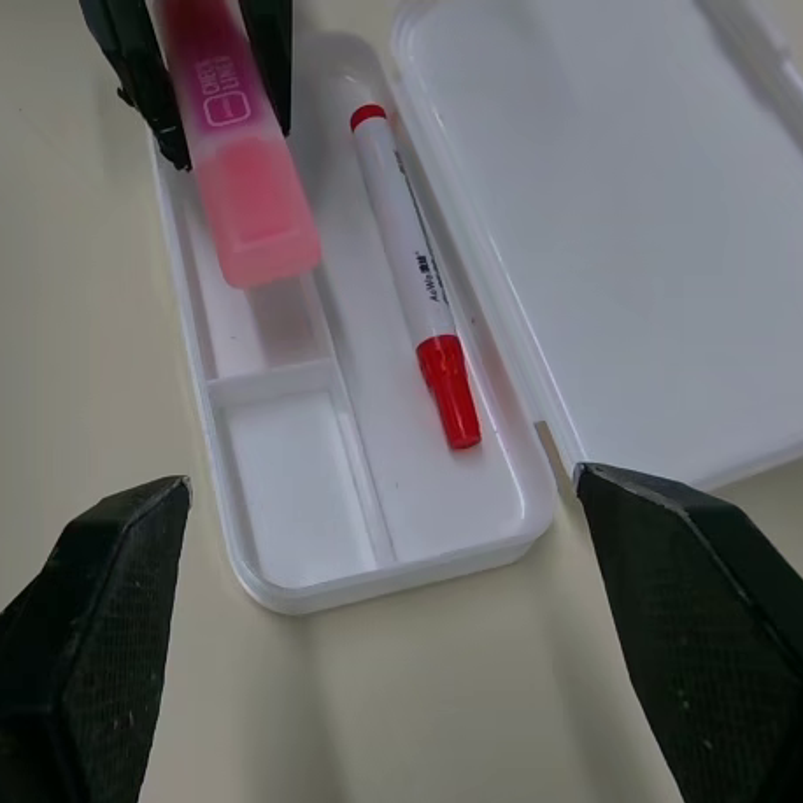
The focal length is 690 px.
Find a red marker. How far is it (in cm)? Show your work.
Pixel: (414, 274)
Opposite edges: (396, 283), (437, 271)
Apparent size = sqrt((437 - 396)^2 + (283 - 271)^2) = 43 px
True size: about 1.3 cm
Depth = focal length * true size / apparent size = 690 * 1.3 / 43 = 20.9 cm
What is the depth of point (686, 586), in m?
0.073
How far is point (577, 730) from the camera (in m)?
0.166
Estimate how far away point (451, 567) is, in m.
0.179
